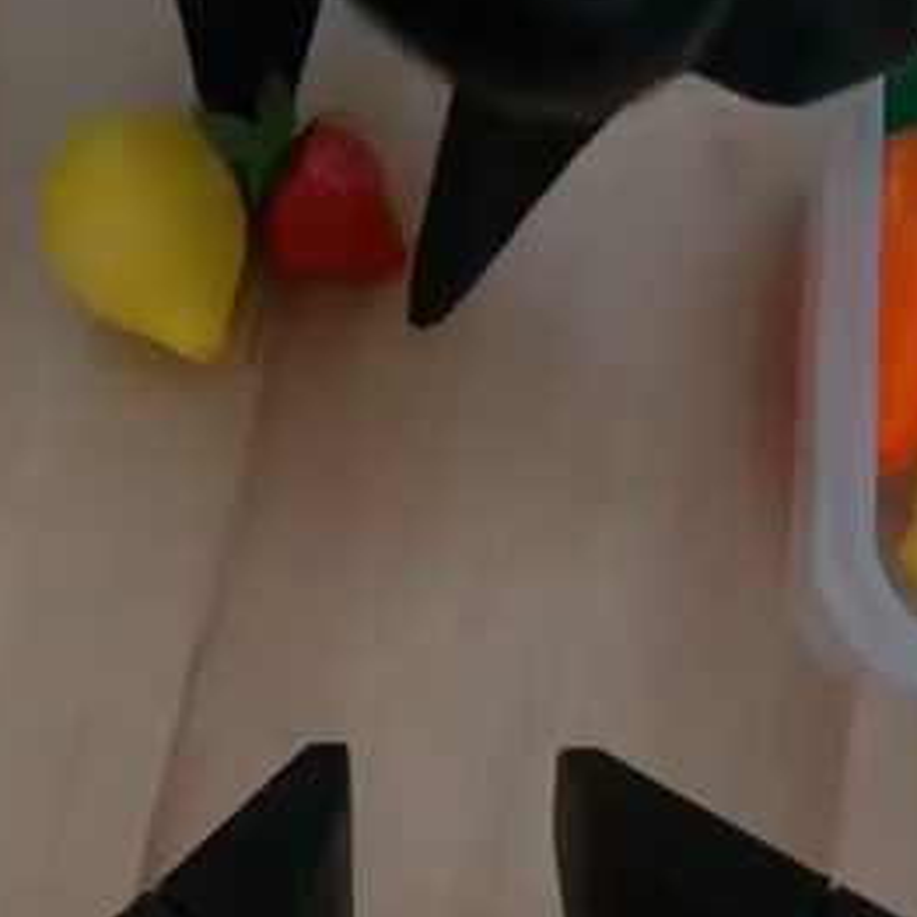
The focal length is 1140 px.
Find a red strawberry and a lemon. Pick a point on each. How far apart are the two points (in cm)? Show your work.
Red strawberry: at (327, 222), depth ≈ 25.2 cm
Lemon: at (141, 187), depth ≈ 23.5 cm
Offset in the image plane ≈ 3.8 cm
Depth offset = 25.2 − 23.5 = 1.7 cm
Total distance = √(offset in the image plane² + depth offset²) = √(3.8² + 1.7²) = 4.2 cm
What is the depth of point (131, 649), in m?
0.250
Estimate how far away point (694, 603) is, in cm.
25.4
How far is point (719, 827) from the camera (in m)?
0.086
